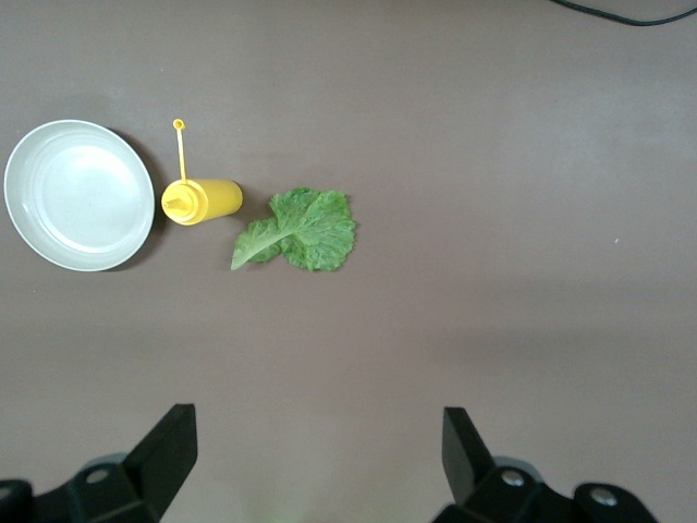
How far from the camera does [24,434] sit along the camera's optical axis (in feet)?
2.11

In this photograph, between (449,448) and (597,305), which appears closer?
(449,448)

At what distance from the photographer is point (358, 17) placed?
0.53 meters

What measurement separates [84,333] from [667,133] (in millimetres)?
852

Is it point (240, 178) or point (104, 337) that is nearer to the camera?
point (240, 178)

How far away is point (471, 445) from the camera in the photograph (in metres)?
0.12

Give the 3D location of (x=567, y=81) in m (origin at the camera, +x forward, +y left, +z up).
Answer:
(0.536, -0.278, 0.234)

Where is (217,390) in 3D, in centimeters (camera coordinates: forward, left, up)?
(62.5, 19.9, -19.0)

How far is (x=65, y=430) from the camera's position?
2.105 ft

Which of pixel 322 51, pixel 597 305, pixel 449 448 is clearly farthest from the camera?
pixel 597 305

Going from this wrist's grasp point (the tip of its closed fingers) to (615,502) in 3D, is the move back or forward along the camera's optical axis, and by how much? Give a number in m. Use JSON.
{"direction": "back", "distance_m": 0.071}

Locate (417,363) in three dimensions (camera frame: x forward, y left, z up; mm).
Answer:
(609, -96, -145)

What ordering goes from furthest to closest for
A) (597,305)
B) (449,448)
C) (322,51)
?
(597,305) > (322,51) > (449,448)

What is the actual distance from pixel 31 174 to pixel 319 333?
0.44 metres

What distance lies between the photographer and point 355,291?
0.59 metres

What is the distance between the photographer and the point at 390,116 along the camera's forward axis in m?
0.55

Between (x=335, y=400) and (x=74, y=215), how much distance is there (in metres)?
0.45

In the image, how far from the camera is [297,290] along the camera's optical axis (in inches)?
23.37

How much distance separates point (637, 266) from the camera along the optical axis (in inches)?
22.73

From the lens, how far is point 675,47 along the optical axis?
52.7 centimetres

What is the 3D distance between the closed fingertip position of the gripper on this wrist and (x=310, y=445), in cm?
52.3

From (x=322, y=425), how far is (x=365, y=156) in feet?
1.30

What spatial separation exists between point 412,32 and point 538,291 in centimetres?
38.4

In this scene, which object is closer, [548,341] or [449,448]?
[449,448]

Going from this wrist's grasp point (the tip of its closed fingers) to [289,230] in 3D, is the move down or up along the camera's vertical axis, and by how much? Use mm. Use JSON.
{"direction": "up", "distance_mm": 103}

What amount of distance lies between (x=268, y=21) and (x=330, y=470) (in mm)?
639

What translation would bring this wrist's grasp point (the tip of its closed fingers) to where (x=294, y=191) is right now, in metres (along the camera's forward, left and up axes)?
(0.400, 0.065, 0.156)
